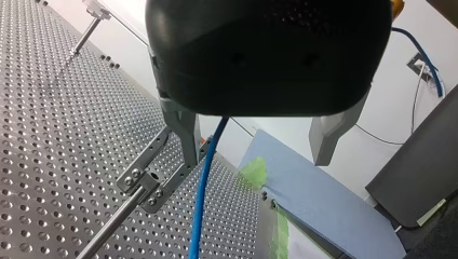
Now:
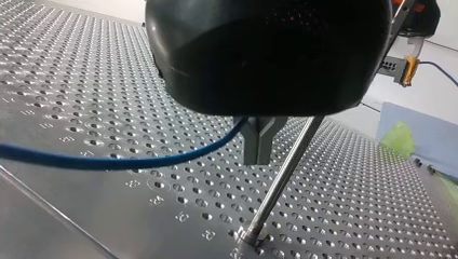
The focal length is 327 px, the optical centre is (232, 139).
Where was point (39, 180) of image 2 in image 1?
out of view
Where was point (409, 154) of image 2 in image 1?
[261, 186]
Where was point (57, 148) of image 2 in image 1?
out of view
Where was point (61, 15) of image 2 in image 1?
out of view
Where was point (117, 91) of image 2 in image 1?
out of view
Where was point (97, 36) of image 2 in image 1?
out of view
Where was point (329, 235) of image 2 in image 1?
out of view
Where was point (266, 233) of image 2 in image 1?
out of view
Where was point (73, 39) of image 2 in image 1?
out of view
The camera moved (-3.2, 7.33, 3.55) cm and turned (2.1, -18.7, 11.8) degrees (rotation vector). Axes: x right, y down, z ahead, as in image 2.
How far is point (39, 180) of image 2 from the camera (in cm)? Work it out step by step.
In image 1: out of view, so can't triangulate
Depth ≈ 18.0 cm
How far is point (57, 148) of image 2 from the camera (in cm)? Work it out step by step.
In image 1: out of view, so can't triangulate
Depth ≈ 21.5 cm
